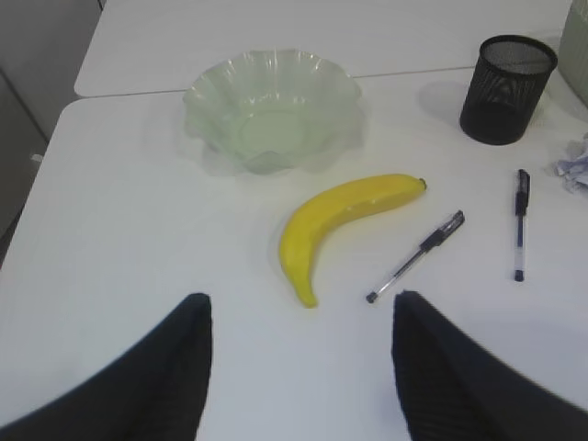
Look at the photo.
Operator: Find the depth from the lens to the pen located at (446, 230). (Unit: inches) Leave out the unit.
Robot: 18.7
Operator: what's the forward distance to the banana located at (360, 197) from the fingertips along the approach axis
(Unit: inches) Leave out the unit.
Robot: 13.5
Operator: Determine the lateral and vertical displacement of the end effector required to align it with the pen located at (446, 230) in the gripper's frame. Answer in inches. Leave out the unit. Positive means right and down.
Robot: (6.1, 4.8)
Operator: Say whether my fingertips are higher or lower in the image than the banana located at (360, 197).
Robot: lower
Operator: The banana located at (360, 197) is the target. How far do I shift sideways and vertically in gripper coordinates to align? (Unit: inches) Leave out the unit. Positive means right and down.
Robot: (2.5, 3.5)
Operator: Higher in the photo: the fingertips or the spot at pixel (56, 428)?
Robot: the fingertips
